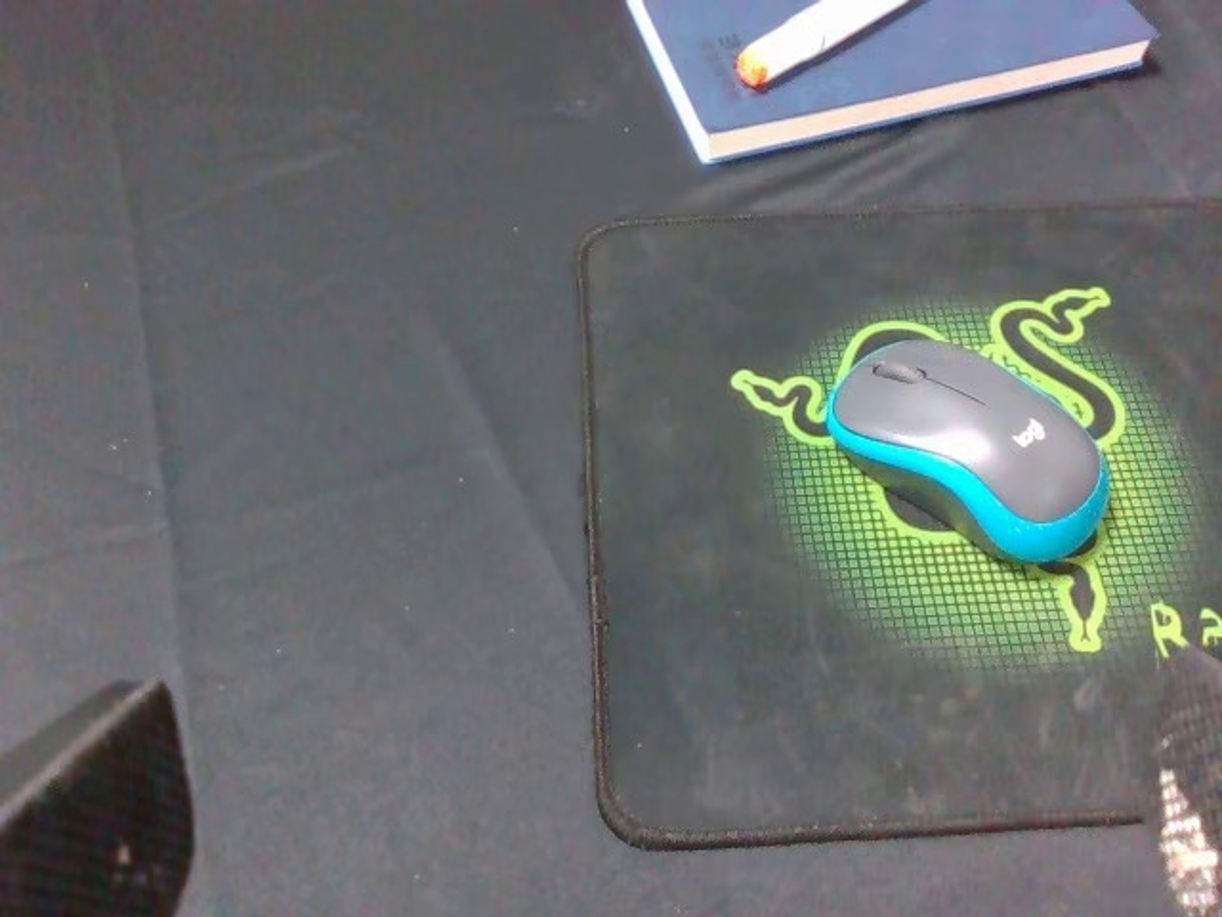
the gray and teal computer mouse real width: 2.1 inches
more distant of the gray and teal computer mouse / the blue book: the blue book
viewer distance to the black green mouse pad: 14.5 inches
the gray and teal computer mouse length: 3.6 inches
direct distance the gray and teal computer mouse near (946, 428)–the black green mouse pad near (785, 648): 3.4 inches
